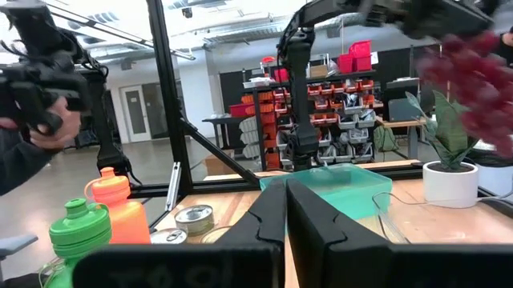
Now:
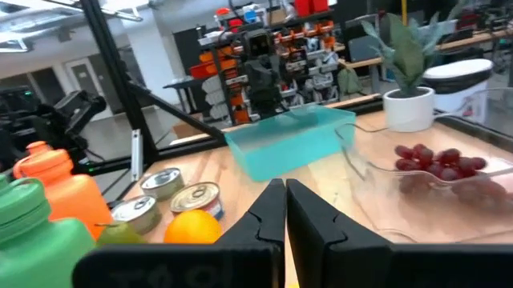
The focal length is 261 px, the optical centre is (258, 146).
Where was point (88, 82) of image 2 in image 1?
[136, 107]
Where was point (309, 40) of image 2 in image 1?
[348, 95]
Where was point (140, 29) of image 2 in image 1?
[191, 66]
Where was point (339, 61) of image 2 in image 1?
[376, 118]
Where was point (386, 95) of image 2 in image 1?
[426, 166]
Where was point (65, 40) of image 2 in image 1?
[126, 69]
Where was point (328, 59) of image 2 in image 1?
[365, 116]
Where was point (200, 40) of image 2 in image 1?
[245, 83]
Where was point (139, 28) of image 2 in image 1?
[191, 65]
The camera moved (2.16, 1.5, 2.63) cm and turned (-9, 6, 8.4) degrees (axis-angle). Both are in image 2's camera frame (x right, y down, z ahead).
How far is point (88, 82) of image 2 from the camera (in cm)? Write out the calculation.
Match in image 1: (136, 107)
Lens distortion: small
With the camera's turn undone = (136, 107) rotated by (9, -6, -8.4) degrees = (88, 83)
Disparity in y = 83 - 82 = 1 px, too small to triangulate
Estimated depth ≈ 458.9 cm
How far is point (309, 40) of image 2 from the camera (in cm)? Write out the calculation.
Match in image 1: (348, 95)
Lens distortion: small
With the camera's turn undone = (348, 95) rotated by (9, -6, -8.4) degrees = (310, 42)
Disparity in y = 42 - 40 = 2 px, too small to triangulate
Estimated depth ≈ 211.3 cm
